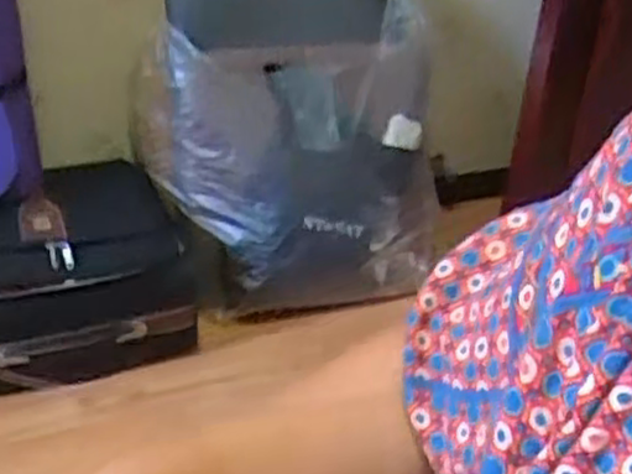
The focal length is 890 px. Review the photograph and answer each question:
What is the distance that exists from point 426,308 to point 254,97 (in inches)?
43.63

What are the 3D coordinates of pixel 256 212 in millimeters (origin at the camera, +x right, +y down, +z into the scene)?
(-102, -43, 1528)

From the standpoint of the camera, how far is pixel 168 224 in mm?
1507

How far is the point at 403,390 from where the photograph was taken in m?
0.449

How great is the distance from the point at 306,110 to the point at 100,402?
0.593 meters

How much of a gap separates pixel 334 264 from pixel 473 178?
593 millimetres

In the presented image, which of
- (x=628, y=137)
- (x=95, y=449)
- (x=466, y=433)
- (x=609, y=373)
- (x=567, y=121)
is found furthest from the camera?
(x=567, y=121)

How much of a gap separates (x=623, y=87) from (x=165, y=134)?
0.877 metres

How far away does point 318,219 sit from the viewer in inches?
60.52

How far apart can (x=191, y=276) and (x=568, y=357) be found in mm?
1175

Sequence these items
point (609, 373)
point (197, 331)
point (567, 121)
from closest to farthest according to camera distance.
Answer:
point (609, 373) < point (197, 331) < point (567, 121)

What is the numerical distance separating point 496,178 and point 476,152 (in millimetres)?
139

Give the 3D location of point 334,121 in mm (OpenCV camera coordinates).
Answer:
(32, -199, 1550)

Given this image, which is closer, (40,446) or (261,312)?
(40,446)

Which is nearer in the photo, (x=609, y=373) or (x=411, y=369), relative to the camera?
(x=609, y=373)

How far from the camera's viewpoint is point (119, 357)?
1407 millimetres

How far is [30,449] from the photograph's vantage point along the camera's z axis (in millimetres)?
1278

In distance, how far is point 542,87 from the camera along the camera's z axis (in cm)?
161.7

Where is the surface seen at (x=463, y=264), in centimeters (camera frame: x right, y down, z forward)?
(7.3, 1.4, 44.5)

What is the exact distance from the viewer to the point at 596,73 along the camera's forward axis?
1672mm

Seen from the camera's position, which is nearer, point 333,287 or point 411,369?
point 411,369

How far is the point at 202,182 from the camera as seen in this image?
60.12 inches

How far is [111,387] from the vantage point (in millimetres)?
1392
